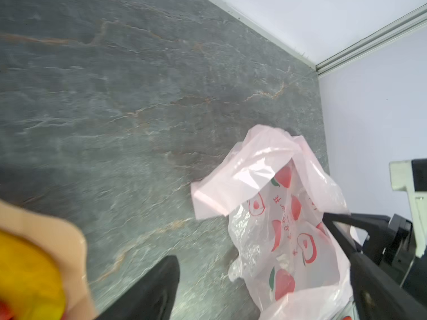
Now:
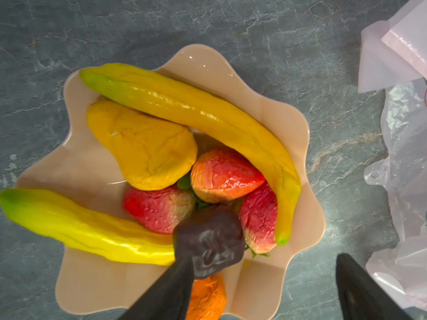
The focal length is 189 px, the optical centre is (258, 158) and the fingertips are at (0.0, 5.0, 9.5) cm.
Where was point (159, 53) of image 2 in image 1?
out of view
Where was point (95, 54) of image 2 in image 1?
out of view
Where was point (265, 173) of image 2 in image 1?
[12, 305]
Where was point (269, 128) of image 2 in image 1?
[32, 241]
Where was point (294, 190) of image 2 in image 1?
[49, 317]
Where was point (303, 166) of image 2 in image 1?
[80, 279]
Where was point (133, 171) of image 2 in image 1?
out of view
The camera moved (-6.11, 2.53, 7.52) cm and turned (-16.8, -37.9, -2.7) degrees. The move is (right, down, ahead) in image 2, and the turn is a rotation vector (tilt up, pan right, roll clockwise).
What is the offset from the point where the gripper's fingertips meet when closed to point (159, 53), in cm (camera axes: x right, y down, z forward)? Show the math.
Same point in image 1: out of view, so can't triangulate
Estimated depth ≈ 20.7 cm
Right of the camera ≈ -10.8 cm
Down from the camera ≈ -10.8 cm
Offset = (right, down, depth) − fingertips = (-10.8, -10.8, 20.7) − (0.0, 5.0, 9.5) = (-10.8, -15.8, 11.2) cm
Between the fingers? no
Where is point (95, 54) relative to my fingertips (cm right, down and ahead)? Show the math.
Same point in image 1: out of view, so can't triangulate
Estimated depth ≈ 20.1 cm
Right of the camera ≈ -17.3 cm
Down from the camera ≈ -10.4 cm
Offset = (right, down, depth) − fingertips = (-17.3, -10.4, 20.1) − (0.0, 5.0, 9.5) = (-17.3, -15.4, 10.6) cm
Between the fingers? no
